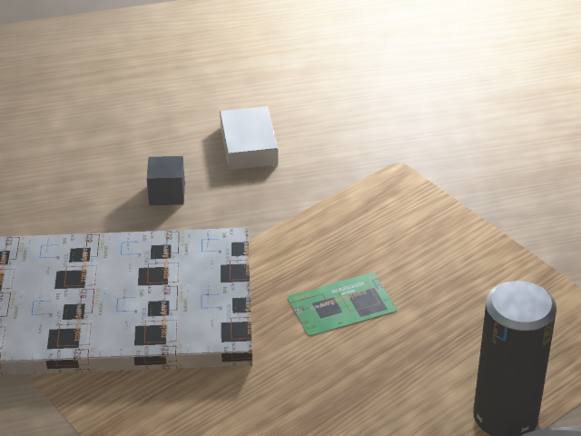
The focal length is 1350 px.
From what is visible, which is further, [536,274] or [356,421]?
[536,274]

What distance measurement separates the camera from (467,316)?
3.941 feet

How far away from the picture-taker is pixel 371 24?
5.137 ft

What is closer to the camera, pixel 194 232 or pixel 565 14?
pixel 194 232

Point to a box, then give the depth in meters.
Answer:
(249, 138), 1.367 meters

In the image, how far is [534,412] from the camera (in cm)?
107.7

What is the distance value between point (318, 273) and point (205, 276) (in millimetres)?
105

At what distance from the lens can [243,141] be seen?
1.364m

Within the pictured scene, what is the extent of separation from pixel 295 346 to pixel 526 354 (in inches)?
9.09

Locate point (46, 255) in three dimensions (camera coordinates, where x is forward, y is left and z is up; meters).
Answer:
(1.242, 0.224, -0.035)

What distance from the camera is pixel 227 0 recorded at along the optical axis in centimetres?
161.0

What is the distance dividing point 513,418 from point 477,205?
0.300 meters

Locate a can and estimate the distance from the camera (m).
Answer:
(513, 358), 1.027 m

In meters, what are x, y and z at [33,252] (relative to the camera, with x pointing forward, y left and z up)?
(1.245, 0.237, -0.032)

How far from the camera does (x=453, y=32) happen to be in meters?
1.553

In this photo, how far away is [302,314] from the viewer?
120.4cm

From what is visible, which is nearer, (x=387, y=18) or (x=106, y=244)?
(x=106, y=244)

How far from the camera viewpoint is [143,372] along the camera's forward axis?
115.3 cm

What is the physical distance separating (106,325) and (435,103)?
1.543ft
